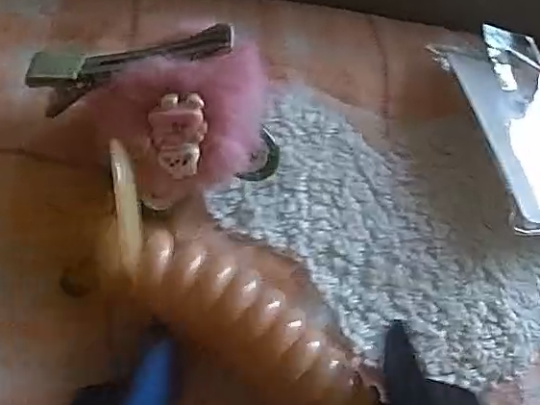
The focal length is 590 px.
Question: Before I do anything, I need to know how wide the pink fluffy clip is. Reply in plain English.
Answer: The width across the pink fluffy clip works out to 3.2 cm.

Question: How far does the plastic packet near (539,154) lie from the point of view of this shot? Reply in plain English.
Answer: The distance between the lens and the plastic packet near (539,154) is 16.4 cm.

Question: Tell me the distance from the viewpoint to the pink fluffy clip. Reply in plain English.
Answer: The distance from the camera to the pink fluffy clip is 11.3 cm.

